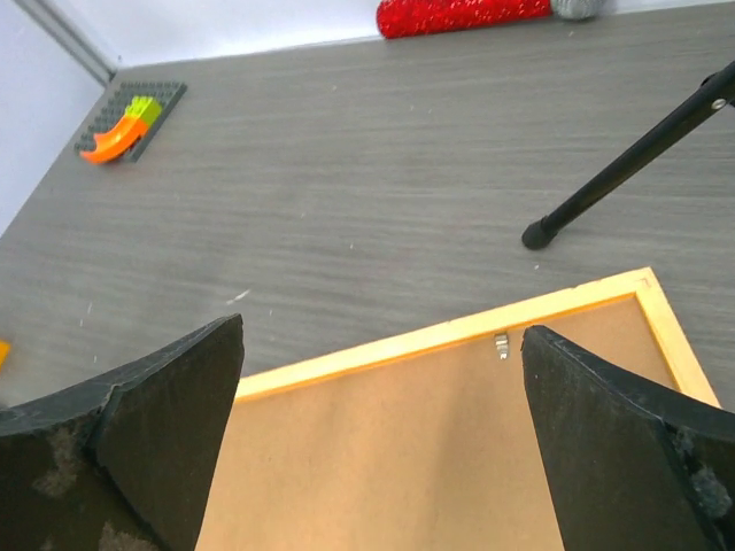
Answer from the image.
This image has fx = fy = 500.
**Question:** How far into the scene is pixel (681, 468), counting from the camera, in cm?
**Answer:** 7

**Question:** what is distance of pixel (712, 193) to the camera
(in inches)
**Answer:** 13

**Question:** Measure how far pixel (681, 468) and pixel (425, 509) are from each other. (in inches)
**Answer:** 10

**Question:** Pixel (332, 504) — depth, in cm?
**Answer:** 32

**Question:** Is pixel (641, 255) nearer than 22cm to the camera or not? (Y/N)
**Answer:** N

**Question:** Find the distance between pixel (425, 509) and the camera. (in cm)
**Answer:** 29

